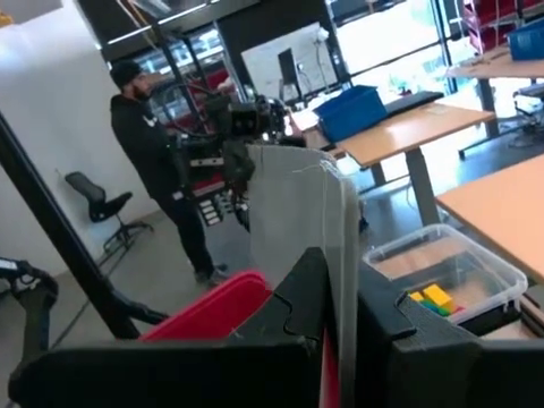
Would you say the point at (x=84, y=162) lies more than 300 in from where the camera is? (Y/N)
N
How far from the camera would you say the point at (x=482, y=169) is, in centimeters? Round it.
307 cm
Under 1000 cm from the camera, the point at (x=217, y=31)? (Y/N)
Y
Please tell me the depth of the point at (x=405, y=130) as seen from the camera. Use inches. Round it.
85 in
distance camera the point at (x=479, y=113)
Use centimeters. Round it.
190 cm
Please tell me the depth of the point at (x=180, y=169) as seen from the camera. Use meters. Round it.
0.57 m
